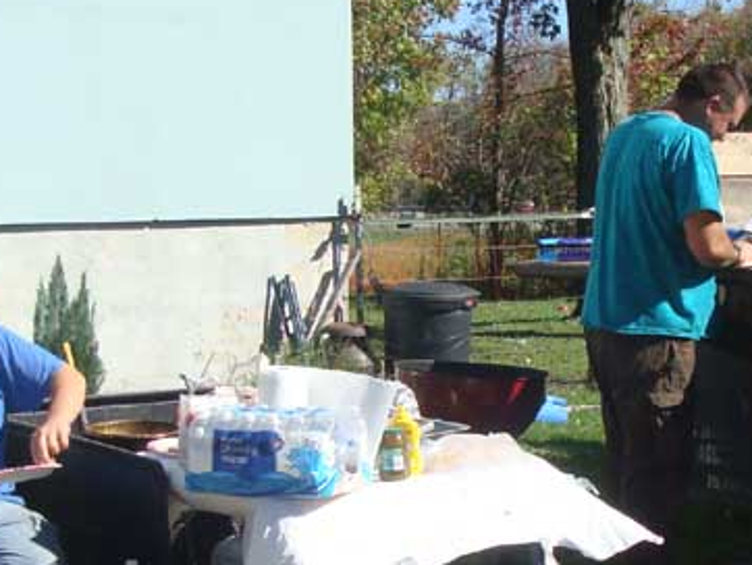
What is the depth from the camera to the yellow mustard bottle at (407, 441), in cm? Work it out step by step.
Edge pixels: (401, 405), (417, 475)
True span parallel to the image plane ≈ 20.7 cm
Apparent span = √((417 − 401)² + (475 − 405)²) = 72 px
Focal length ≈ 1740 px
Distance from the camera = focal length × true span / apparent span = 1740 × 20.7 / 72 = 500.2 cm
